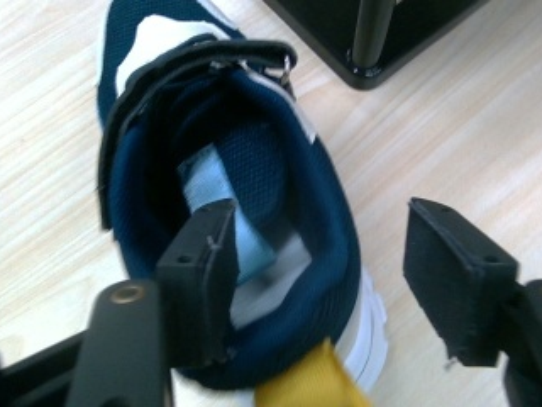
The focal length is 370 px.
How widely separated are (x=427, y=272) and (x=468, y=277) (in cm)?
1.8

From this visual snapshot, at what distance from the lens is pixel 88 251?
19.9 cm

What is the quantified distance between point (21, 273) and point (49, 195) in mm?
44

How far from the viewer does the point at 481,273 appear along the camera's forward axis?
67 millimetres

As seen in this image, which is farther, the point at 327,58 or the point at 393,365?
the point at 327,58

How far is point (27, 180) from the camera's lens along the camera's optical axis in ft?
0.697

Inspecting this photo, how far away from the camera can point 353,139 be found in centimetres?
20.3

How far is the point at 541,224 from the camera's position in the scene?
0.595 ft

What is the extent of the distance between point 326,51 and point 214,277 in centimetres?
17.2

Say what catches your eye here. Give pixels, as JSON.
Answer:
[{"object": "shoe", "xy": [256, 163]}]

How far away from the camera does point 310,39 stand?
21.4 cm

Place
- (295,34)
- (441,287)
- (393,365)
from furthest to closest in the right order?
(295,34), (393,365), (441,287)

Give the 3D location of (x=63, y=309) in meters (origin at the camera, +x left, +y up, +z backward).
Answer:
(0.106, -0.054, -0.192)

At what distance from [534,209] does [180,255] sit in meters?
0.189

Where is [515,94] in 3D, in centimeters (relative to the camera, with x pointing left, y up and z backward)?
(-13.9, 6.2, -20.1)

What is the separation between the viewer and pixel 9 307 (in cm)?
19.5

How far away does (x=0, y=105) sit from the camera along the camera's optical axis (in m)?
0.227

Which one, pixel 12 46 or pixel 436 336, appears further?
pixel 12 46
